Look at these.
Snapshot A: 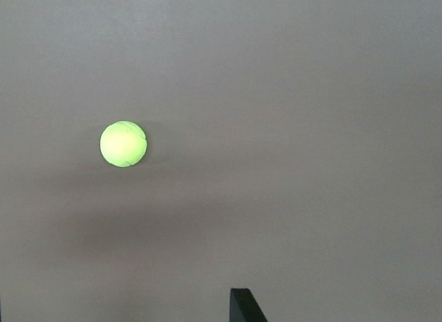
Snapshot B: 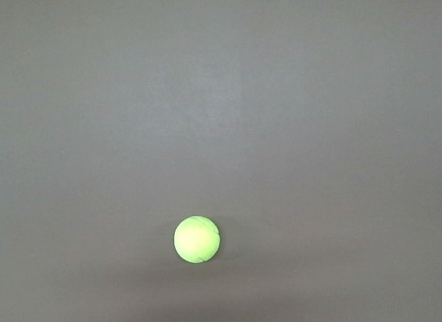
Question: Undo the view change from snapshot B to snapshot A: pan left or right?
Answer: left

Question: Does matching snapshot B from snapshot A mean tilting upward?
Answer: yes

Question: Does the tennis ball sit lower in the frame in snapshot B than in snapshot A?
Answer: yes

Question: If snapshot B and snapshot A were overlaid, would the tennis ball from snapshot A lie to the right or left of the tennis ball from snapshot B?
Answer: left

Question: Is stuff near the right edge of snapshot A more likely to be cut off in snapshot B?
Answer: yes

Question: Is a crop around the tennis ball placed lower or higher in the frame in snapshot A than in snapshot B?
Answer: higher

